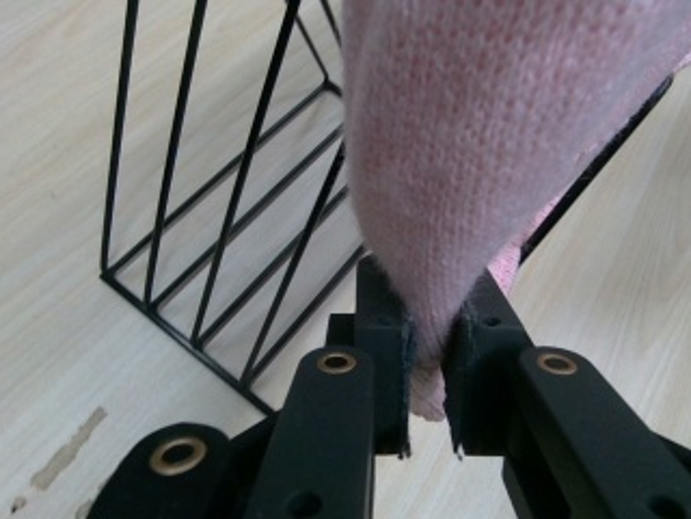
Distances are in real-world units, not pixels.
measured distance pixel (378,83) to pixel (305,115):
0.26m
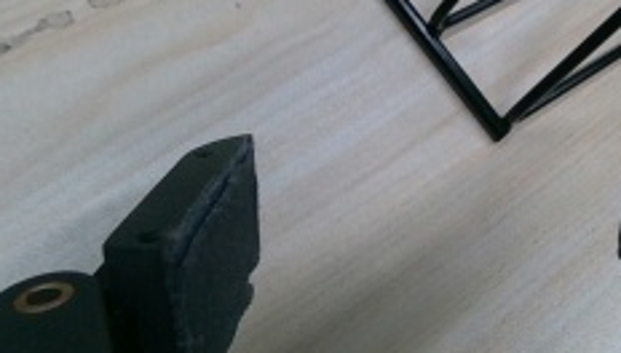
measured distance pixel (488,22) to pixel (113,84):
0.10m
